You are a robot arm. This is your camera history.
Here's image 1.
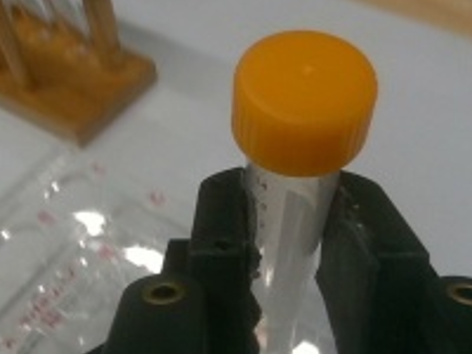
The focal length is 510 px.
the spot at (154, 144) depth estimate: 0.276m.
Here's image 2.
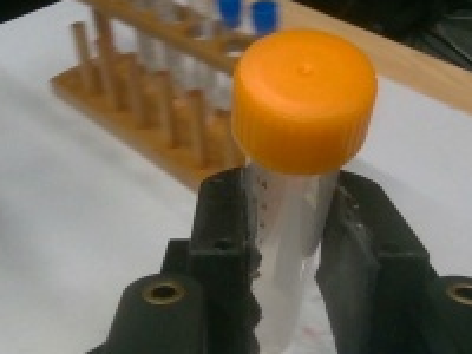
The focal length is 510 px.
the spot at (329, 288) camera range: 0.092m.
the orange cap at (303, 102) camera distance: 0.058m.
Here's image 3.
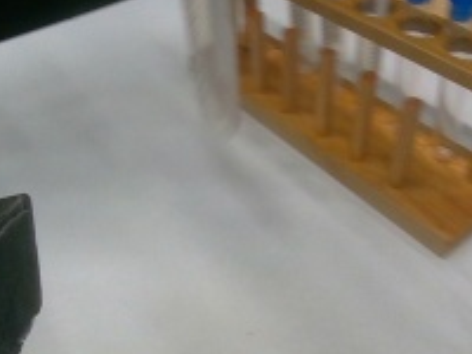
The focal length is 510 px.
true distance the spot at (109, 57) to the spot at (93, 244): 0.202m.
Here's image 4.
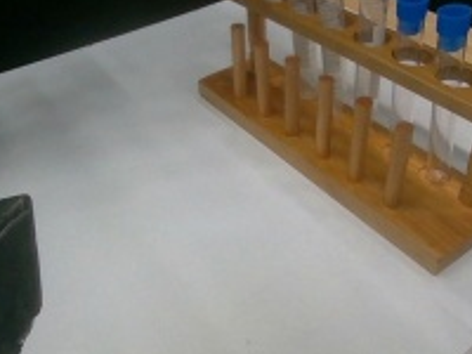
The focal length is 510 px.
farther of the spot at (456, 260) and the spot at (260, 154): The spot at (260, 154).
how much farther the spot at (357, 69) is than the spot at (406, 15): 0.056m.
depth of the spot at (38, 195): 0.348m.
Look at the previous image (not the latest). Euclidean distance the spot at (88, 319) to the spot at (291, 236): 0.115m.
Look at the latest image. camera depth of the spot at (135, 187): 0.348m.
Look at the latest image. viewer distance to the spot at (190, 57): 0.485m.
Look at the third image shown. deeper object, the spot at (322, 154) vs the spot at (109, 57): The spot at (109, 57).
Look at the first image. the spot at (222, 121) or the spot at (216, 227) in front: The spot at (216, 227).
